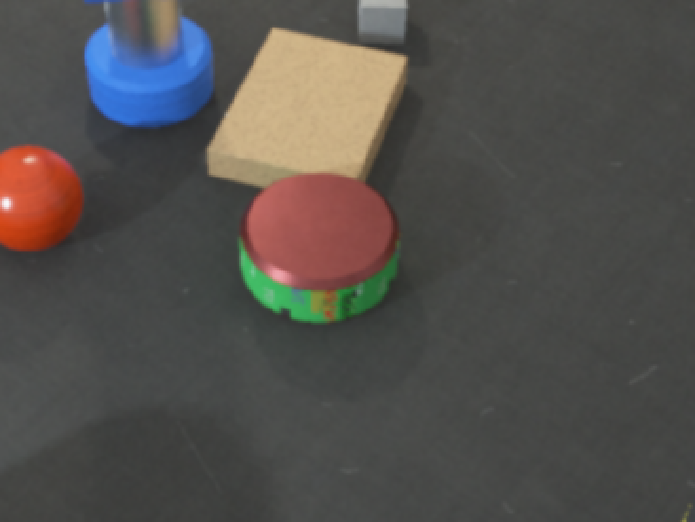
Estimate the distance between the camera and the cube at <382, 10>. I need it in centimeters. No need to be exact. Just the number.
82
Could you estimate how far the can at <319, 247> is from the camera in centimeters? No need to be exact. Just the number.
67
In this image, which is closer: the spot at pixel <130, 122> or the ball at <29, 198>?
ball at <29, 198>
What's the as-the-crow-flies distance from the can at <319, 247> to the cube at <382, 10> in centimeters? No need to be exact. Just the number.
21
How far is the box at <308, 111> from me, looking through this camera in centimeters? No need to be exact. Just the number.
76
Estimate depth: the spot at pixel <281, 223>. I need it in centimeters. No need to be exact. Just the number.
68
